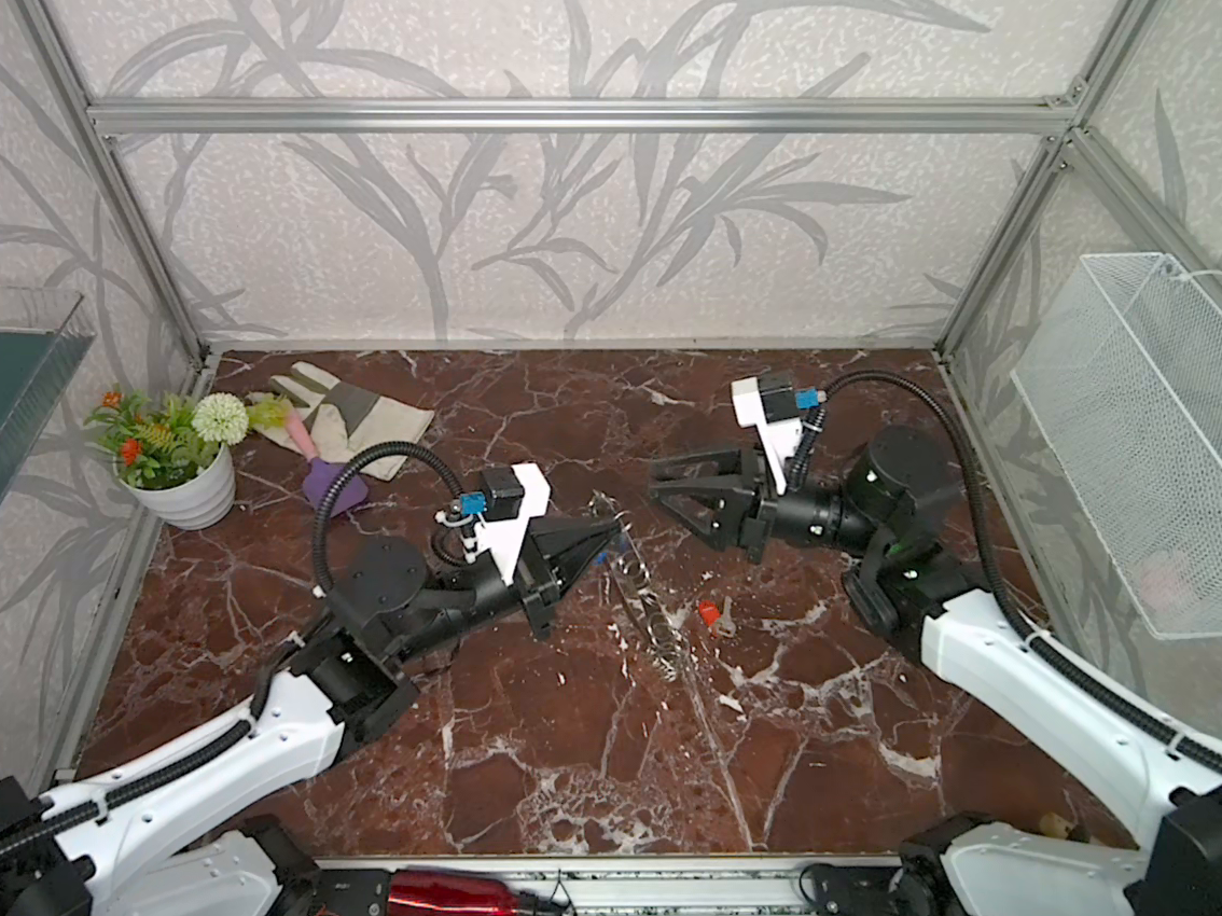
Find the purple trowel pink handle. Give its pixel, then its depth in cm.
(320, 475), 108.5 cm
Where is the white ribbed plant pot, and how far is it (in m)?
(197, 503), 0.976 m
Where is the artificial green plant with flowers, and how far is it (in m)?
(163, 441), 0.884 m
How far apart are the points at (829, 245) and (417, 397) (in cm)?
64.4
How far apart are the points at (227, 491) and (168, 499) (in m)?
0.072
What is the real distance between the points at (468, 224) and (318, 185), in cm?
20.8
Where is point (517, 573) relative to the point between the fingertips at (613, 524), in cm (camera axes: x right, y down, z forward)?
-7.9, 3.0, -5.6
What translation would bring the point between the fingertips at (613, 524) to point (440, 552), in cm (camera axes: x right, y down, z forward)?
-14.0, 1.6, -4.4
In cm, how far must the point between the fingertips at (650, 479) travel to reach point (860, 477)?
17.0
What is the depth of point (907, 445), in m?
0.595
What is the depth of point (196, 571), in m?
0.992
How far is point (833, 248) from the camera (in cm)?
116.2
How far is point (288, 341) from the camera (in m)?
1.284
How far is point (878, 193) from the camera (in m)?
1.088
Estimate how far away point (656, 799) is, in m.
0.821
